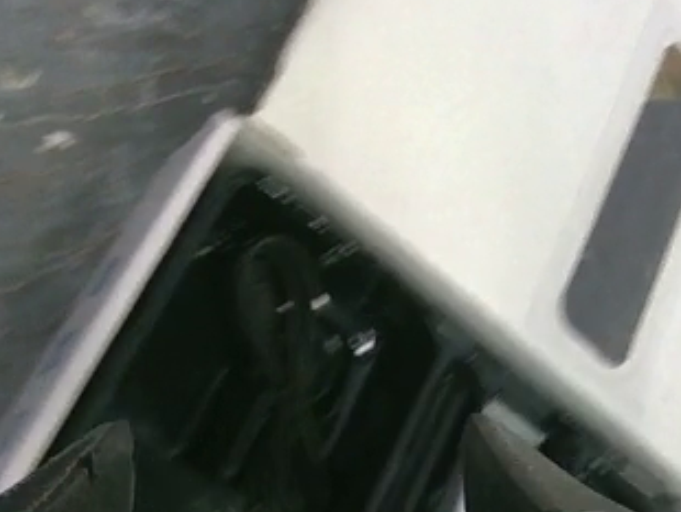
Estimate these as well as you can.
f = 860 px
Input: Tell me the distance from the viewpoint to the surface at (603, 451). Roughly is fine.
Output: 367 mm
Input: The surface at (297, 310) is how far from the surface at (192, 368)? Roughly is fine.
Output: 44 mm
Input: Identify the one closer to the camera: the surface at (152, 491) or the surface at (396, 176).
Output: the surface at (152, 491)
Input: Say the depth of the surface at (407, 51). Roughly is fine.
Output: 317 mm
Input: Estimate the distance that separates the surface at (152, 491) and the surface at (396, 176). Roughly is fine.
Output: 135 mm
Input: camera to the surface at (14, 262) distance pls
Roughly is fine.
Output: 291 mm
